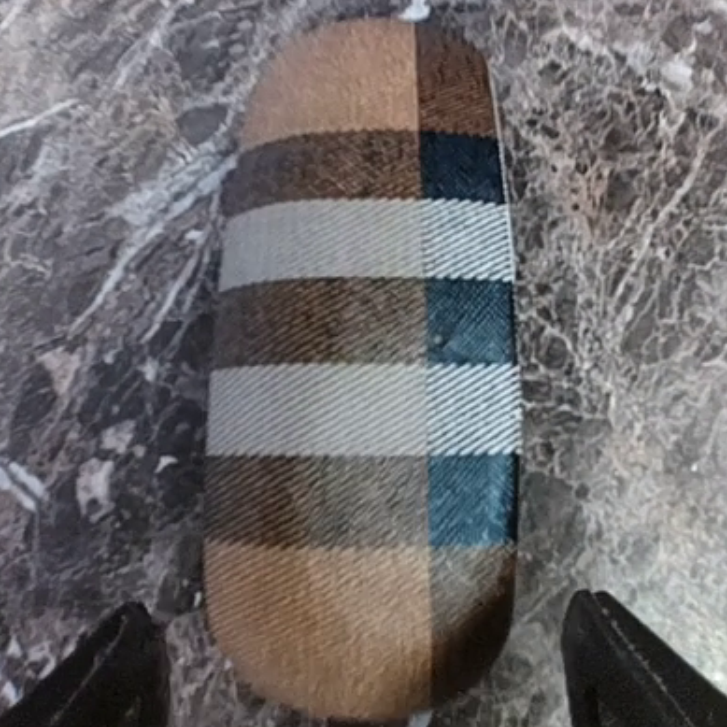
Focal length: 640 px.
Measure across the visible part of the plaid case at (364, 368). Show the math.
Physical size ≈ 5.8 cm
Endpoints: (215, 362), (517, 376)
Apparent size = sqrt((517 - 215)^2 + (376 - 362)^2) = 302 px
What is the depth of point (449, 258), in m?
0.121
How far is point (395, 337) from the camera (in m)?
0.116
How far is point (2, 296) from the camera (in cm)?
18.3
